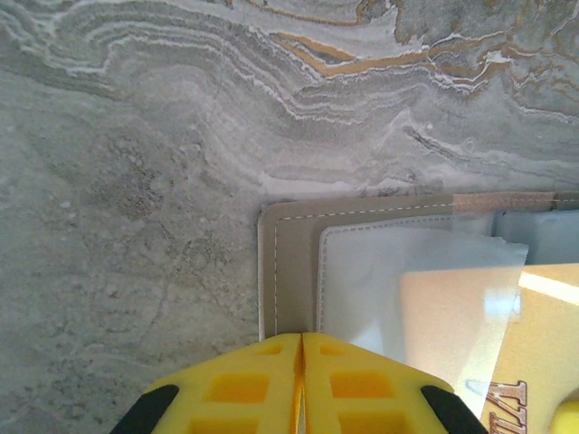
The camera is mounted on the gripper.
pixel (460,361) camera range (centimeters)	10.3
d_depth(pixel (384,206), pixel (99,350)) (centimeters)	2.2
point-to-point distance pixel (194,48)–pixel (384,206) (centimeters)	6.1
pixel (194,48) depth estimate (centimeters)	7.3
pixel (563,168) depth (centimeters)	12.7
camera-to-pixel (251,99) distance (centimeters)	7.9
